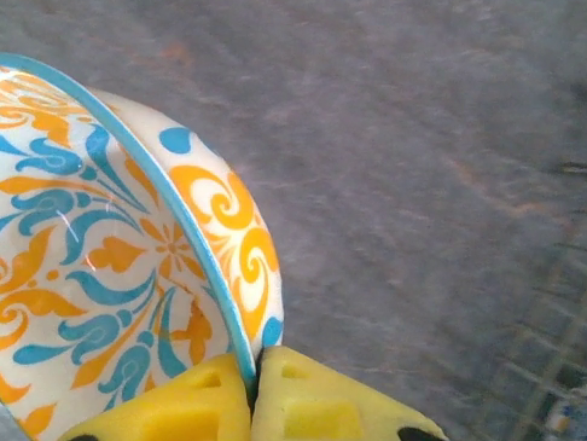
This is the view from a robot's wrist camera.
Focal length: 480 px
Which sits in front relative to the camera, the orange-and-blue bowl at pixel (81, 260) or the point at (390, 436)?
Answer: the point at (390, 436)
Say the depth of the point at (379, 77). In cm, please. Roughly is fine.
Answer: 34 centimetres
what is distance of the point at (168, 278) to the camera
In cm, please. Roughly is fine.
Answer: 15 centimetres
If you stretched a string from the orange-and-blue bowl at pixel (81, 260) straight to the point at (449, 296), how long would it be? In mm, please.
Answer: 315 millimetres
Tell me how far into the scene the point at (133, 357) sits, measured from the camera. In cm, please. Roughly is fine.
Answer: 15 centimetres
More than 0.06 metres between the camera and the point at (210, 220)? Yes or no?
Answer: yes
